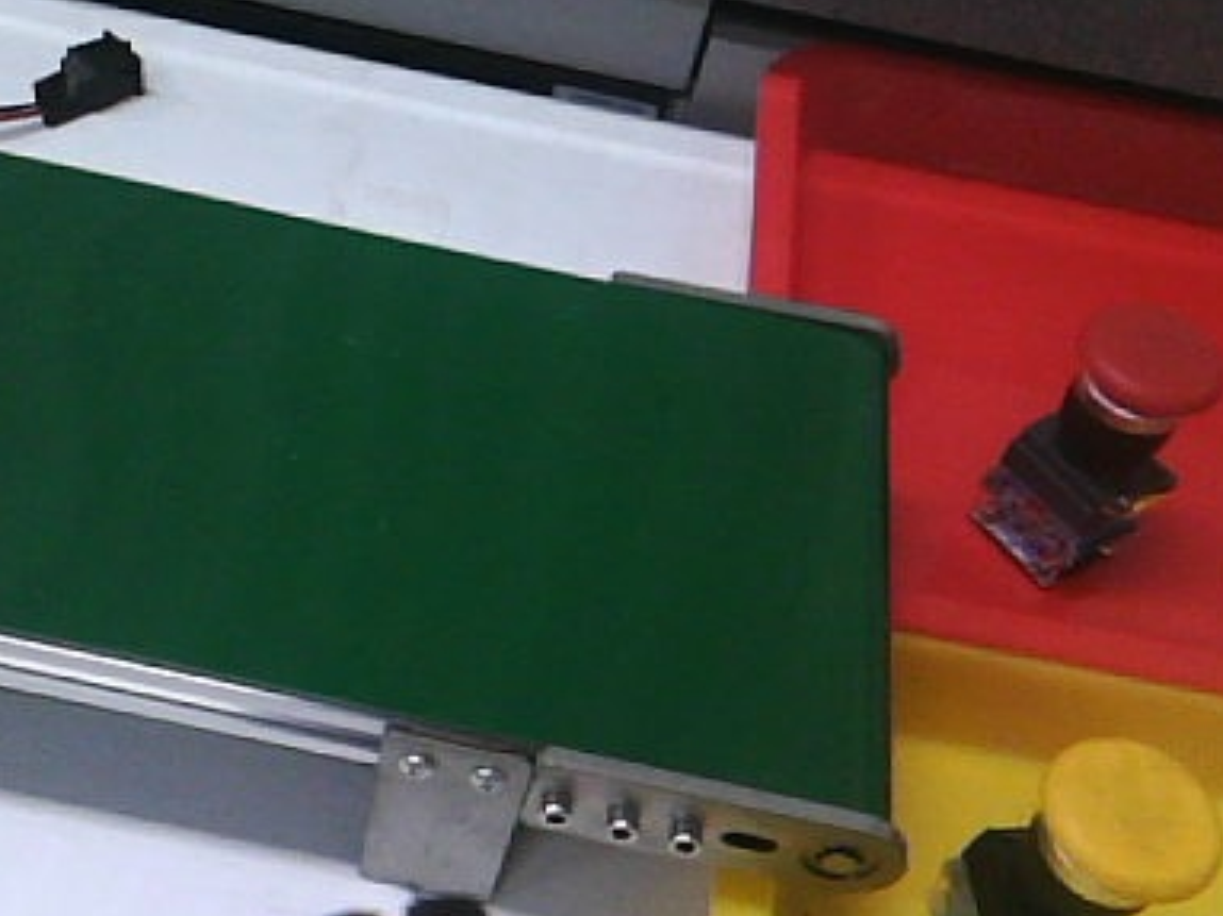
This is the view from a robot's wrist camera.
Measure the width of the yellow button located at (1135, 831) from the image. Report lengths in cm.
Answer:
3.7 centimeters
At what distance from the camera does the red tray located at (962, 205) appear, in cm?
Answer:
56.3 centimeters
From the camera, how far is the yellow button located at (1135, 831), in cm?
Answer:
32.9 centimeters
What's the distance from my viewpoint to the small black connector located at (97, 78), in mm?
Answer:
542 millimeters
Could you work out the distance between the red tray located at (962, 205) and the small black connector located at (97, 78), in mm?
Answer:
307 millimeters
